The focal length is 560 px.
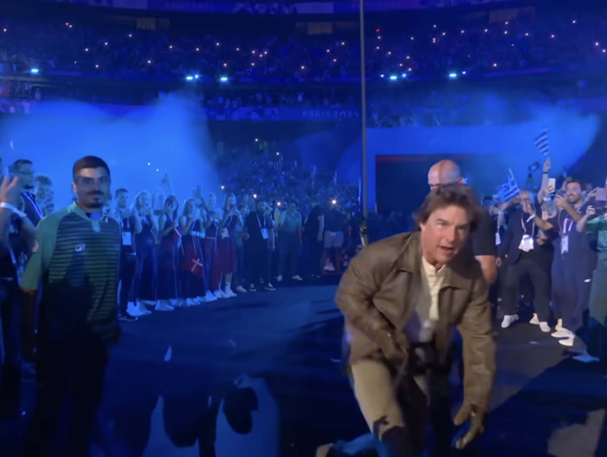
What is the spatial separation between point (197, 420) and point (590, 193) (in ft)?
15.2

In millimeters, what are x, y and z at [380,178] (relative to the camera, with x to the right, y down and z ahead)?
(2272, -1472, 16500)

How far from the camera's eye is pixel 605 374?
5.09 metres

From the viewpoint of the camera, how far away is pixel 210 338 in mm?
6727

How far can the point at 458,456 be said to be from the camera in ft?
11.1

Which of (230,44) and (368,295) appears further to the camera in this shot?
(230,44)

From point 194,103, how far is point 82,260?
15.5 metres

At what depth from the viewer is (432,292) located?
92.4 inches

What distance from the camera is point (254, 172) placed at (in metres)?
17.0

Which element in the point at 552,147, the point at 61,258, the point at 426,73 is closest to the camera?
the point at 61,258

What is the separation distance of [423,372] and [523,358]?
143 inches

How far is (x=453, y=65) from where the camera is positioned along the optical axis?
18031 millimetres

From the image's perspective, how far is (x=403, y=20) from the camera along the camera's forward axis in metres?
20.4

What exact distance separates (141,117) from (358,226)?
808cm

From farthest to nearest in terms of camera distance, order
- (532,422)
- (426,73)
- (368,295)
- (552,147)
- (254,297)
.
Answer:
(426,73) → (552,147) → (254,297) → (532,422) → (368,295)

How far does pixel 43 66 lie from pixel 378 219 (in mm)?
11202

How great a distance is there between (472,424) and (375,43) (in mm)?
19724

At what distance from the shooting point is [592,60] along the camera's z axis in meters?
16.1

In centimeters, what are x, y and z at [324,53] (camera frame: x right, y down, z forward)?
(76, -626, 2014)

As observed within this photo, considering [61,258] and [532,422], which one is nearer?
[61,258]

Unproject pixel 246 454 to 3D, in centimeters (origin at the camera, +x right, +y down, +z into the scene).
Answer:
(-34, 137, 340)

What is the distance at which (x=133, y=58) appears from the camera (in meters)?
18.9

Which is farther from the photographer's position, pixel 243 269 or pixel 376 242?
pixel 243 269
